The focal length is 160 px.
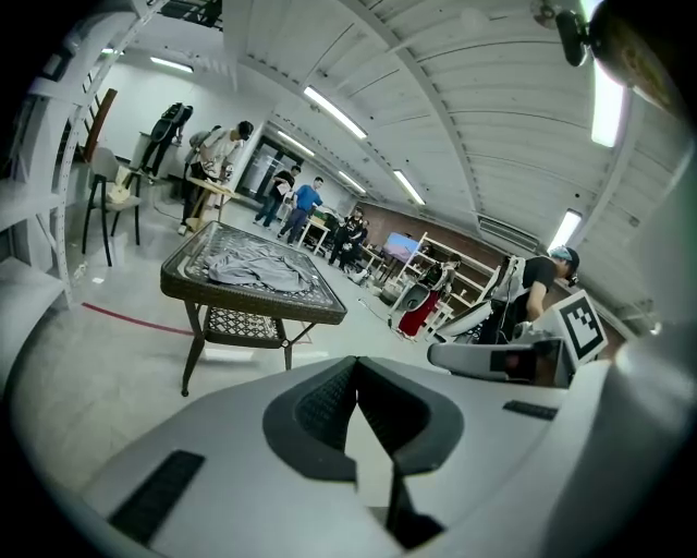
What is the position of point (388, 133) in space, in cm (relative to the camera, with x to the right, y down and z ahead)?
(67.6, -267.5, 243.6)

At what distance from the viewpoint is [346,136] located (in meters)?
3.20

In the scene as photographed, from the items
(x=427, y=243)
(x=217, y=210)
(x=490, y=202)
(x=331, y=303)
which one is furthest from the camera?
(x=427, y=243)

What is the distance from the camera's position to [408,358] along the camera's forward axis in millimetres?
1979

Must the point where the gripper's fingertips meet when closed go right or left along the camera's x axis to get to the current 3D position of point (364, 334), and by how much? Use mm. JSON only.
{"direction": "right", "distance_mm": 146}

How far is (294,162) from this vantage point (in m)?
5.39

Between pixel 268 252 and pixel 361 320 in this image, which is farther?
pixel 361 320

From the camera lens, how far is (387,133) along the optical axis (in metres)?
2.45

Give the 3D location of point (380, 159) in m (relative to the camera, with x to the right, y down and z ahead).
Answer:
(0.677, -2.772, 3.350)

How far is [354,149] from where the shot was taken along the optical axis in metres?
3.66

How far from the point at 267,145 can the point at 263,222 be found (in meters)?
3.42

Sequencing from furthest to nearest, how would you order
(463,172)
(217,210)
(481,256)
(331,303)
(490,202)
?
(481,256) → (217,210) → (490,202) → (463,172) → (331,303)

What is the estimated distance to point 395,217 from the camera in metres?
5.52

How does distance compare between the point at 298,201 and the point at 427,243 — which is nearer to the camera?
the point at 298,201

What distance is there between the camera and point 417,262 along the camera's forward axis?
4508 mm

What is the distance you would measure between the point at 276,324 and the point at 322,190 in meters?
6.06

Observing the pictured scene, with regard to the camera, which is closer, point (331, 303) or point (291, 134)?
point (331, 303)

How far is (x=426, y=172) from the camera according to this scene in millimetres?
3004

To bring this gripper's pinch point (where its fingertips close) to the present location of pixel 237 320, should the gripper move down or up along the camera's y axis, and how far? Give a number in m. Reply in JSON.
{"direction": "down", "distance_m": 0.156}

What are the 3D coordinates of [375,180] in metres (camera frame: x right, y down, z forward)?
(0.772, -3.212, 4.937)

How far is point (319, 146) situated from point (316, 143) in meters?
0.14

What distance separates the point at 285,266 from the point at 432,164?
341.3 cm

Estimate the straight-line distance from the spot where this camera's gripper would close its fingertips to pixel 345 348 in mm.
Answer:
1542

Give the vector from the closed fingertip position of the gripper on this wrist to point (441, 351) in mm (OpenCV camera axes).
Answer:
(83, 21, 37)

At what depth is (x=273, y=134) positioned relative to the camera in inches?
162.29

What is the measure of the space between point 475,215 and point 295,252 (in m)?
3.73

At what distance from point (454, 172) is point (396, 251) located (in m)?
2.72
